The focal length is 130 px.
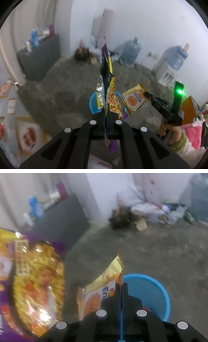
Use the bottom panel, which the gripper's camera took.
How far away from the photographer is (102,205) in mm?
1134

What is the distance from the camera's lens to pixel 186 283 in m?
0.532

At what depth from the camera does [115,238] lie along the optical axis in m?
1.001

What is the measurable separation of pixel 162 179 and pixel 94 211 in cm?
70.6

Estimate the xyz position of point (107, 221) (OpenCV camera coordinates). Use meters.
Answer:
(0.028, -0.348, 1.225)

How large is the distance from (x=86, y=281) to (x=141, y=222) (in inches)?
24.35

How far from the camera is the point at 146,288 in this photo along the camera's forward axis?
43.6cm

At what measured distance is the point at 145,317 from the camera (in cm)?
6.2

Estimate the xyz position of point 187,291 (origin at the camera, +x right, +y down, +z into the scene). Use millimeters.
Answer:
(384, 164, 501)

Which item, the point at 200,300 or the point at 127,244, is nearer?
the point at 200,300

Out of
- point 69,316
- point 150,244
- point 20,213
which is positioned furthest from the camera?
point 20,213

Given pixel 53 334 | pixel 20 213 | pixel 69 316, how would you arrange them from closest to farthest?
pixel 53 334, pixel 69 316, pixel 20 213

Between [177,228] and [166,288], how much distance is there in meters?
0.518

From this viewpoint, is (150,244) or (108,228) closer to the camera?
(150,244)

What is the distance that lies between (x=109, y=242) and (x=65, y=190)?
60.0 cm

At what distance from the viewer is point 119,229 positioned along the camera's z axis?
42.79 inches

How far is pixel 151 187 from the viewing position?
0.975m

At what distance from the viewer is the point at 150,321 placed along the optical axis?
0.193 ft

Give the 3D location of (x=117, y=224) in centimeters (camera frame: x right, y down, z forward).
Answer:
(10.2, -27.2, 104.1)

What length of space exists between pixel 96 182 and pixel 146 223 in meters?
0.560

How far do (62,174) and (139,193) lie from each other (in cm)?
82.6

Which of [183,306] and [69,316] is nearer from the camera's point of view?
[183,306]

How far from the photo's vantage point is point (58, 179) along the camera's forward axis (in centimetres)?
112.5
